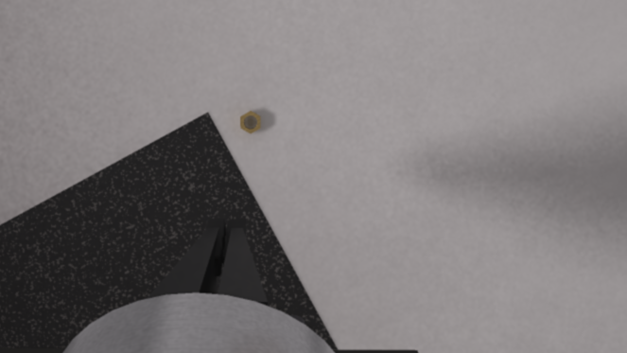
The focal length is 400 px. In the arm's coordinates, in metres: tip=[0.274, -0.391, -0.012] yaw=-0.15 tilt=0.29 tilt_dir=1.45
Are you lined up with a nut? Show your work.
Nut: pixel (247, 129)
Spot straight below the gripper: (237, 190)
Error right in the image ≈ 0.005 m
Error up in the image ≈ 0.031 m
Image right, in the arm's axes = (cos(yaw), sin(yaw)) = (cos(-0.15), sin(-0.15)) = (0.989, -0.149)
Image up, in the arm's axes = (-sin(yaw), cos(yaw)) = (0.149, 0.989)
Move = error right * image right + error up * image up = 0.005 * (0.989, -0.149) + 0.031 * (0.149, 0.989) = (0.010, 0.030) m
Goal = tip + move = (0.274, -0.391) + (0.010, 0.030) = (0.284, -0.361) m
Length of the move = sqrt(0.010^2 + 0.030^2) = 0.032 m
Lined up (within 0.02 m)? 0.032 >= 0.02, so no
